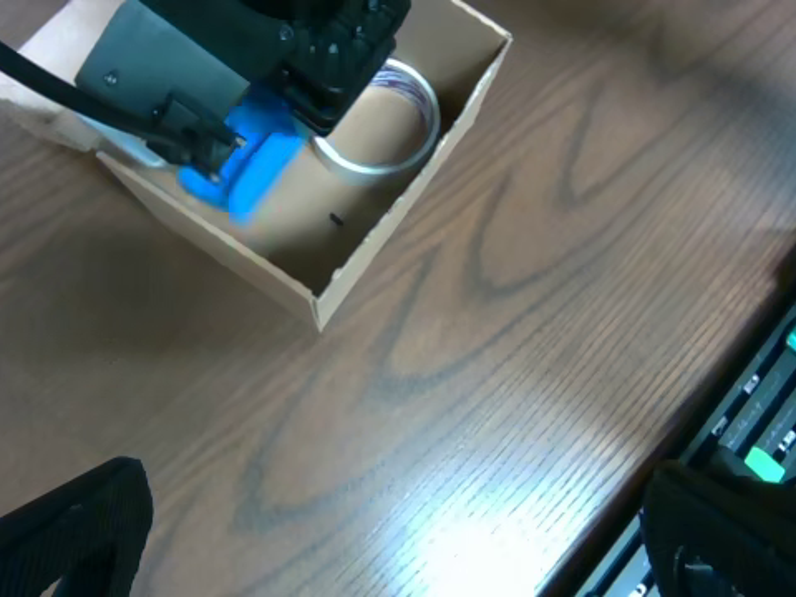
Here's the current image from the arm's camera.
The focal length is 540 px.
Prompt: Is the blue eraser at a distance of less than 15 cm from the tips of the gripper fingers?
Response: no

Prompt: Is the box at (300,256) at a distance of less than 10 cm from the tips of the gripper fingers?
Response: no

